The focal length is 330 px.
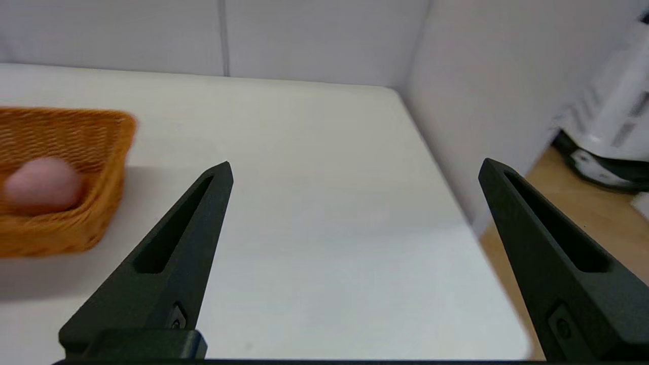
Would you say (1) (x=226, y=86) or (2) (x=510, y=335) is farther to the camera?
(1) (x=226, y=86)

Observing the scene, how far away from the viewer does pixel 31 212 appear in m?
0.384

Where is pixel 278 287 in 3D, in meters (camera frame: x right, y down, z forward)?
(-0.020, 0.110, 0.383)

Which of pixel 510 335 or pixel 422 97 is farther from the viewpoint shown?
pixel 422 97

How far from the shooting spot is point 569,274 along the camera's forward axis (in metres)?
0.076

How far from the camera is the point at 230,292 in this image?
1.211ft

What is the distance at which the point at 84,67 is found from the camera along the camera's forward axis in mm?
650

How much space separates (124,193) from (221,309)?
221mm

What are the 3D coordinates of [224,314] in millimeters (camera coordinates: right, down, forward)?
(-76, 130, 351)

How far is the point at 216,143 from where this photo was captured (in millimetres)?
551

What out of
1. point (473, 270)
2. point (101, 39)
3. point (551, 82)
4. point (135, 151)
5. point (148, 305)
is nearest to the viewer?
point (148, 305)

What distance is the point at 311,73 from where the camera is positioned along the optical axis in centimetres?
68.6

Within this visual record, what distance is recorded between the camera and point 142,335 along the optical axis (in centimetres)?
6.2

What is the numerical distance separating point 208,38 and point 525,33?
528mm

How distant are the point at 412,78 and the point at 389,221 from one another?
1.188 ft

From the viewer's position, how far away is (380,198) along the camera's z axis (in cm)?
51.6

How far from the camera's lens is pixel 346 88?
76.0cm

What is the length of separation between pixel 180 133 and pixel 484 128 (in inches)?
18.90

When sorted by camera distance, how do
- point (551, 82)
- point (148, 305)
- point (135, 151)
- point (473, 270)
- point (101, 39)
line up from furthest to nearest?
1. point (101, 39)
2. point (135, 151)
3. point (473, 270)
4. point (551, 82)
5. point (148, 305)

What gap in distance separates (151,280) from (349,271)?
1.187ft

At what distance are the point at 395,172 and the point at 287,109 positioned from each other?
0.249 meters

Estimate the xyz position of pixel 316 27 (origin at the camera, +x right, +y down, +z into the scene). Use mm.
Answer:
(42, -324, 624)

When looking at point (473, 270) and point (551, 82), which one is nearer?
point (551, 82)
